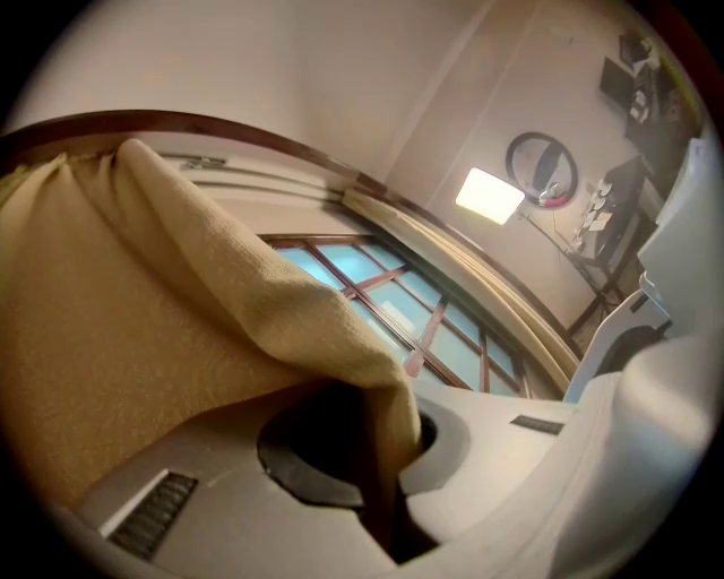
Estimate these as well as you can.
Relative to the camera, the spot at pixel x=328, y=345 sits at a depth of 6.6 centimeters.
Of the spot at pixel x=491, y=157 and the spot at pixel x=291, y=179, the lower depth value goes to the spot at pixel x=291, y=179.
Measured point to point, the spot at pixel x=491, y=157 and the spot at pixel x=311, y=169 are 170.4 centimeters apart.
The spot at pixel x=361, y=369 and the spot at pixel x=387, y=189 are 114.8 centimeters apart.
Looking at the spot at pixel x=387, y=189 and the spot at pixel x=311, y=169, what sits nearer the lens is the spot at pixel x=311, y=169.
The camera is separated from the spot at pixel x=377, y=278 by 65.7 centimeters.
